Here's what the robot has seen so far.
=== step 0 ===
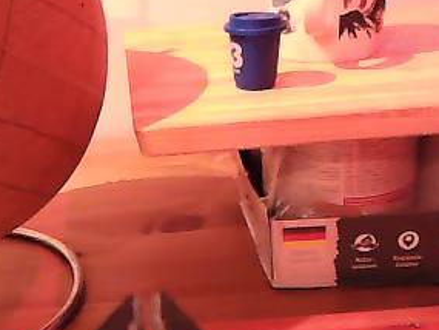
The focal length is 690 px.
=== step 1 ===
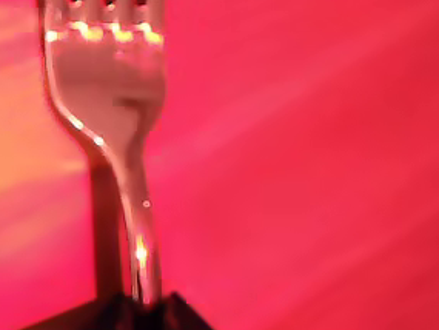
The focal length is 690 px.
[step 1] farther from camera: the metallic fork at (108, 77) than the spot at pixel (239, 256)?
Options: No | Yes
No
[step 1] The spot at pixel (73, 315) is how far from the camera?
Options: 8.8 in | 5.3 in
5.3 in
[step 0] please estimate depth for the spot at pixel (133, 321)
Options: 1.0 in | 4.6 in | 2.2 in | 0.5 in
4.6 in
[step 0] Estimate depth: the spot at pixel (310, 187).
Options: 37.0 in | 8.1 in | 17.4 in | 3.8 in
17.4 in
